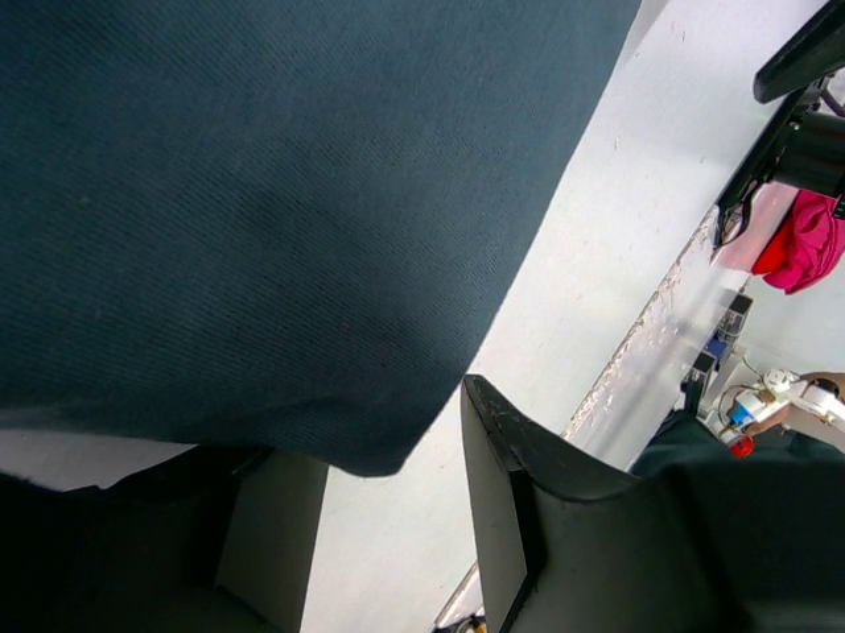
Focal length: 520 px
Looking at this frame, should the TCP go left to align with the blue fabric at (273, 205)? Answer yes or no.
Yes
